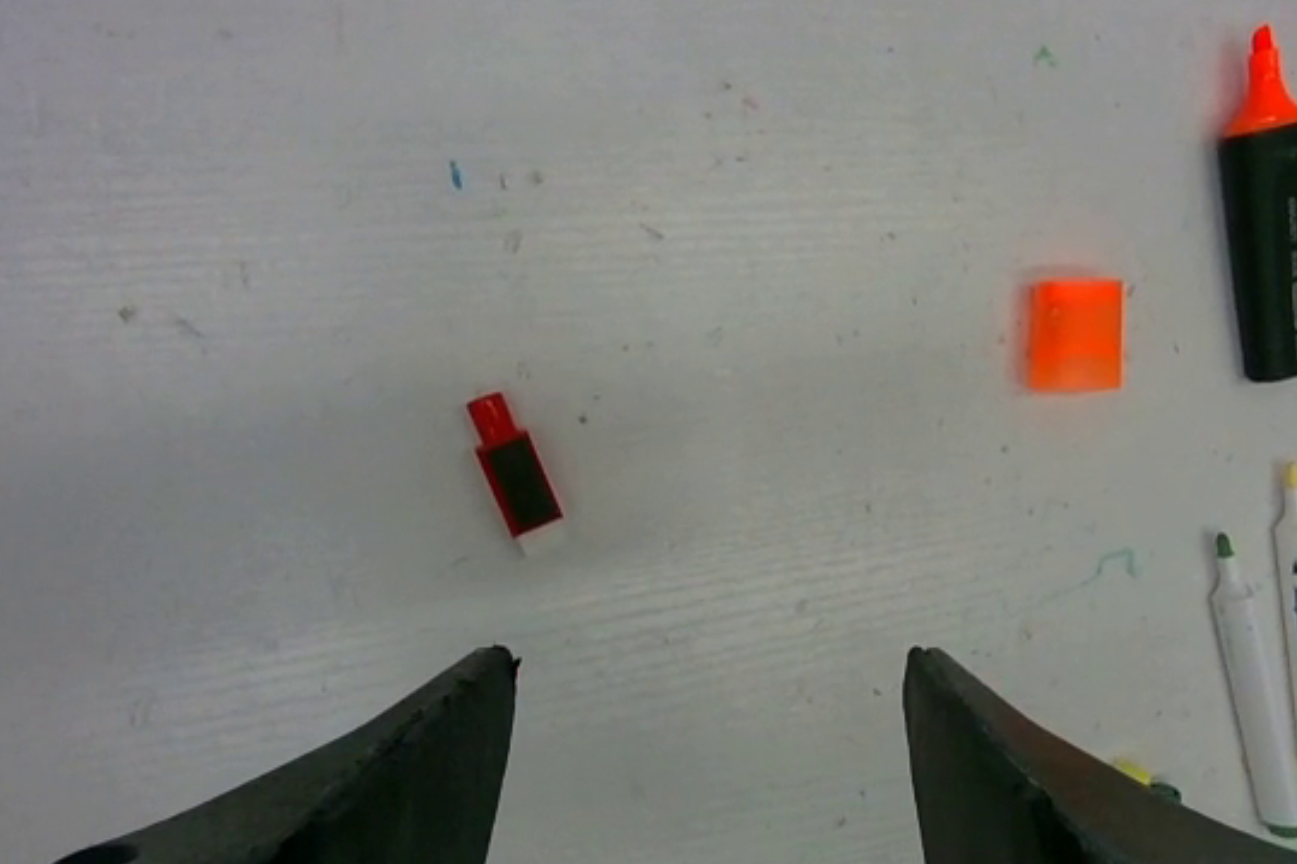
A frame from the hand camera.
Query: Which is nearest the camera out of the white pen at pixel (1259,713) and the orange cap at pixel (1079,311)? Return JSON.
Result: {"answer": "orange cap"}
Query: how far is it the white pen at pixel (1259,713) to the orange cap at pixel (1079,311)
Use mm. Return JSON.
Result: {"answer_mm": 149}
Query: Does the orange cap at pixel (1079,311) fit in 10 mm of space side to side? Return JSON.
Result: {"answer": false}
